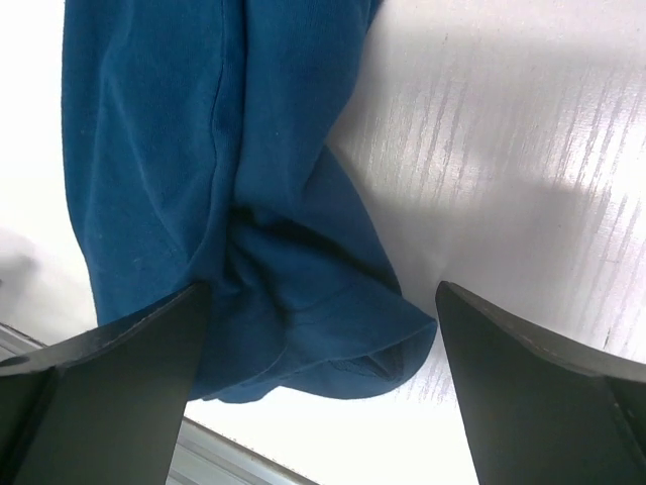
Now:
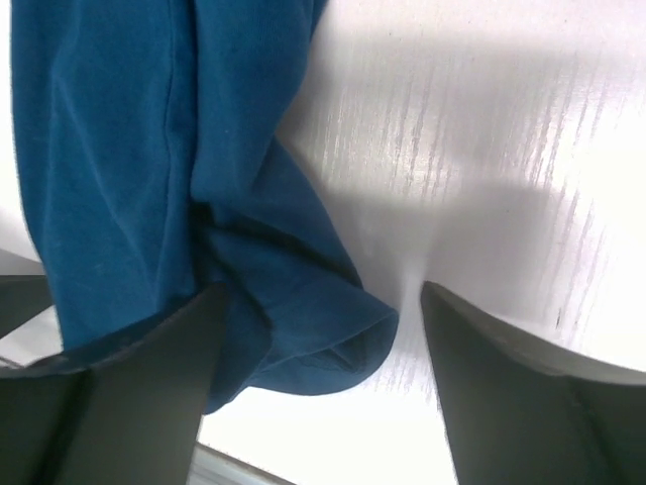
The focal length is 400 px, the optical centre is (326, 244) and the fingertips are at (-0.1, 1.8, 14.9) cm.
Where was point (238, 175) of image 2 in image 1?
[289, 179]
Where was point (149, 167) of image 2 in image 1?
[195, 164]
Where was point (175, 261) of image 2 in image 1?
[206, 258]
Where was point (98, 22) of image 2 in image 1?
[150, 19]
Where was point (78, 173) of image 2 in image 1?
[122, 167]
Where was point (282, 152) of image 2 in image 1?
[329, 156]
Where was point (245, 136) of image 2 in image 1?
[297, 141]
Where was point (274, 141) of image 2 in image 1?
[324, 146]
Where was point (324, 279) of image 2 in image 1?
[362, 285]
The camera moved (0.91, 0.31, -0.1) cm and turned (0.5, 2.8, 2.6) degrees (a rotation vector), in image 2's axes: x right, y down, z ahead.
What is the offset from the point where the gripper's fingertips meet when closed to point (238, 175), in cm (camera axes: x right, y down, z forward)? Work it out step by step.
In image 1: (289, 179)
Lens distortion: small
With the camera's turn undone = (289, 179) rotated by (-0.5, -2.8, -2.6) degrees = (266, 184)
Disparity in x = 266 - 238 = 28 px
Pixels from centre = 266 - 326 = -60 px
Depth = (focal length * move right - pixels from centre * move ahead) / disparity = (400 * 0.91 - (-60) * (-0.1)) / 28 = (364 - 6) / 28 = 358 / 28 = 12.8 cm
Right of the camera = (x - centre x) * depth / focal length = (238 - 326) * 12.8 / 400 = -2.8 cm
Down from the camera = (y - centre y) * depth / focal length = (175 - 244) * 12.8 / 400 = -2.2 cm
Offset = (right, down, depth) - fingertips = (-2.8, -2.2, 12.8) - (-0.1, 1.8, 14.9) = (-2.7, -4.0, -2.1) cm
If I closed now, would that point be between the fingertips? no
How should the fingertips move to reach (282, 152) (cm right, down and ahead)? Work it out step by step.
In image 1: (329, 156)
Lens distortion: small
With the camera's turn undone = (329, 156) rotated by (-0.5, -2.8, -2.6) degrees = (306, 160)
Disparity in x = 306 - 282 = 24 px
Pixels from centre = 306 - 326 = -20 px
Depth = (focal length * move right - pixels from centre * move ahead) / disparity = (400 * 0.91 - (-20) * (-0.1)) / 24 = (364 - 2) / 24 = 362 / 24 = 15.1 cm
Right of the camera = (x - centre x) * depth / focal length = (282 - 326) * 15.1 / 400 = -1.7 cm
Down from the camera = (y - centre y) * depth / focal length = (152 - 244) * 15.1 / 400 = -3.5 cm
Offset = (right, down, depth) - fingertips = (-1.7, -3.5, 15.1) - (-0.1, 1.8, 14.9) = (-1.6, -5.3, 0.2) cm
If I closed now, would that point be between the fingertips? no
